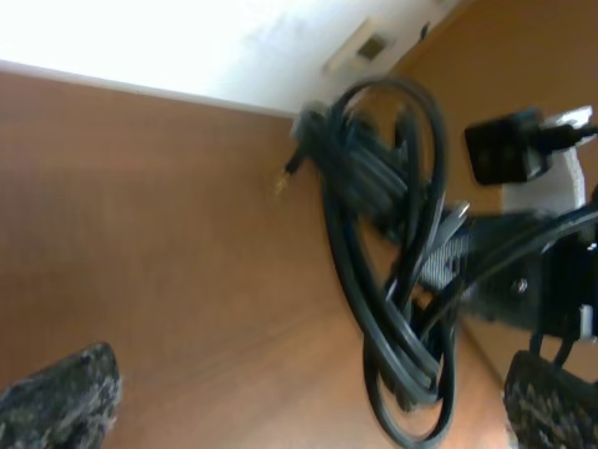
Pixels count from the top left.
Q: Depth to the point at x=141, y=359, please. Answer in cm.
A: 38 centimetres.
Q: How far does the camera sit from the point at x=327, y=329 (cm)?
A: 58 centimetres.
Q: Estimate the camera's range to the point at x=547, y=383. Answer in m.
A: 0.08 metres.
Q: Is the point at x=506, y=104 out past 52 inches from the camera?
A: No.
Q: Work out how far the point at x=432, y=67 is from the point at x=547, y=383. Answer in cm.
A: 97 centimetres.
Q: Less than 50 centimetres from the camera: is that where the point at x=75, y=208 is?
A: Yes.
